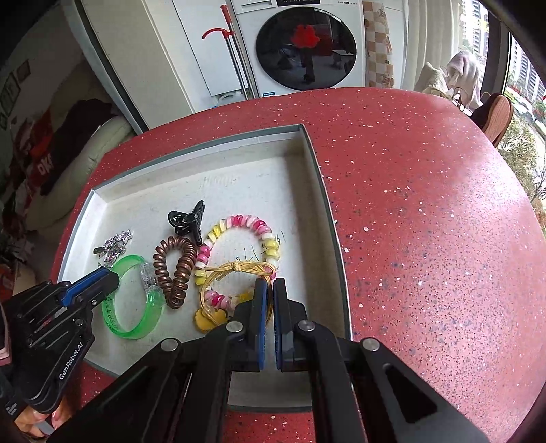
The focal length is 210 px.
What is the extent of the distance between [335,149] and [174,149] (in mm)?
219

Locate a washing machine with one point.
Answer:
(307, 43)

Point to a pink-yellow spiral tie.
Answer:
(245,221)

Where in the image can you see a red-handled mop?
[227,16]

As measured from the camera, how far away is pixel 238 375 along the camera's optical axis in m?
0.113

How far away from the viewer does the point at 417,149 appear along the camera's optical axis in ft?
0.584

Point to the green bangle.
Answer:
(150, 317)

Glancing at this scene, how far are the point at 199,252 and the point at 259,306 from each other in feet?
0.257

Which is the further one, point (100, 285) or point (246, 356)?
point (100, 285)

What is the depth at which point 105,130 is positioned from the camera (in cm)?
67.1

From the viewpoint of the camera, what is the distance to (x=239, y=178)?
19.7 cm

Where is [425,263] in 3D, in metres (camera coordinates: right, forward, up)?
(0.119, 0.124, -0.023)

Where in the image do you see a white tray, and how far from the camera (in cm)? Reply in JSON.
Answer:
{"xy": [296, 227], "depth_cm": 15.7}

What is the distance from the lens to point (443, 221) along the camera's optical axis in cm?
13.4

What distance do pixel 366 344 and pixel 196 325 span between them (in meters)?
0.114

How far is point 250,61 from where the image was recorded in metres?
0.765

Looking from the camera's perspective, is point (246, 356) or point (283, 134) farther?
point (283, 134)

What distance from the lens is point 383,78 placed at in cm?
80.2

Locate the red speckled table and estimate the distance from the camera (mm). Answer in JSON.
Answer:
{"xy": [427, 221], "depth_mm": 139}

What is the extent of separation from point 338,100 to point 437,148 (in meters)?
0.158

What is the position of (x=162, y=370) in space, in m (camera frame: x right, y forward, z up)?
(-0.035, 0.053, -0.046)

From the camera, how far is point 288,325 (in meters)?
0.080

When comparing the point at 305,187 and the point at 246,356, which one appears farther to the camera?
the point at 305,187
